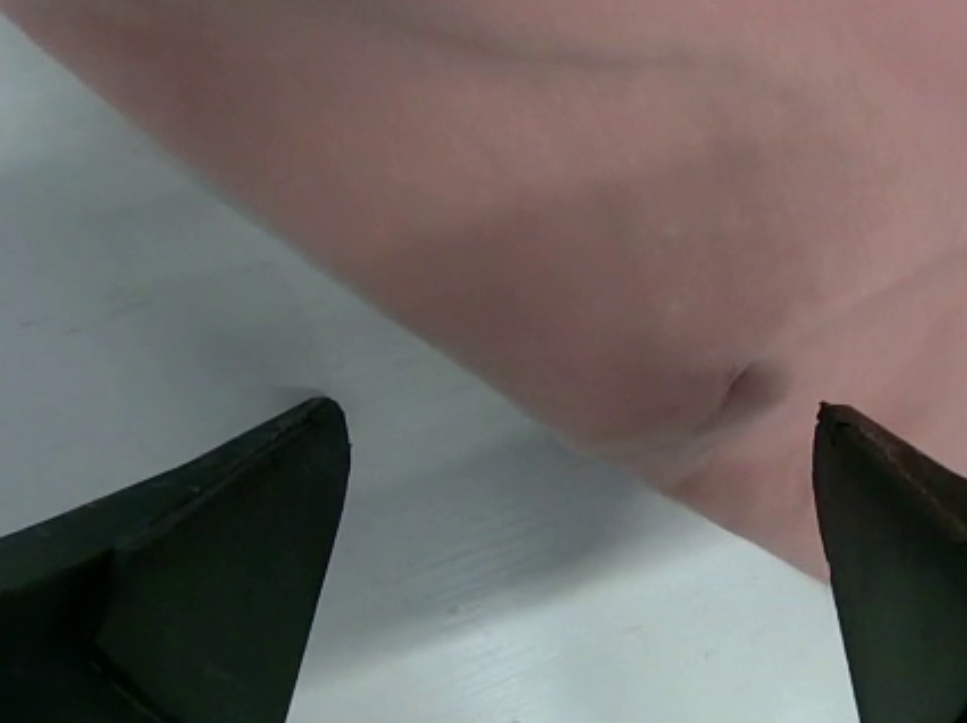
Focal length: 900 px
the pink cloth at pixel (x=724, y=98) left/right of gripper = right
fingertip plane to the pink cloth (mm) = 35
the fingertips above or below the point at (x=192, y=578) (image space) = above
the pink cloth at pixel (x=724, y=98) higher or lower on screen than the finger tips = higher
